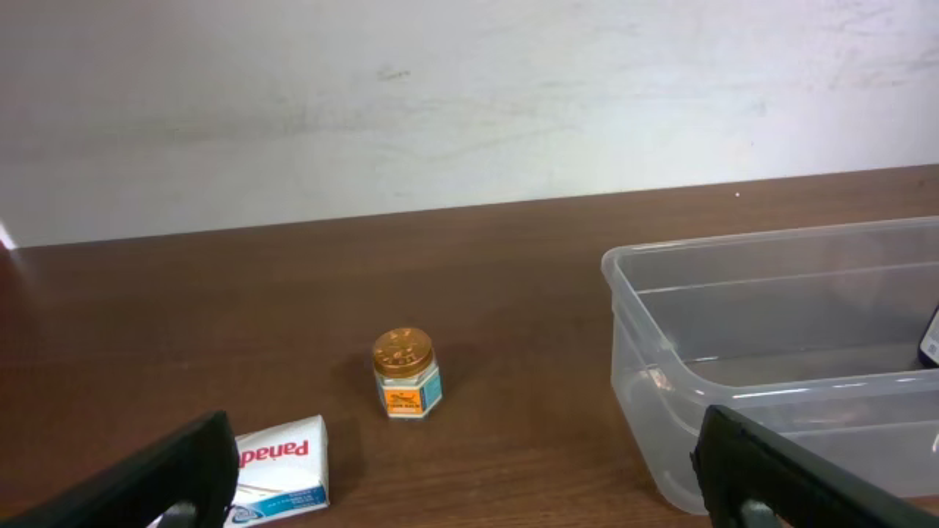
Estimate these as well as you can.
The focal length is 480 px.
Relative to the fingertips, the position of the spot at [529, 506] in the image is lower.
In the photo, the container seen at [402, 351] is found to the left of the gripper.
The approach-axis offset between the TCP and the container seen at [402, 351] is 0.178 metres.
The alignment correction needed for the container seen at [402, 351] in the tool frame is 0.043 metres left and 0.111 metres down.
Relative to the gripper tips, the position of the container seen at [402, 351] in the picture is higher.
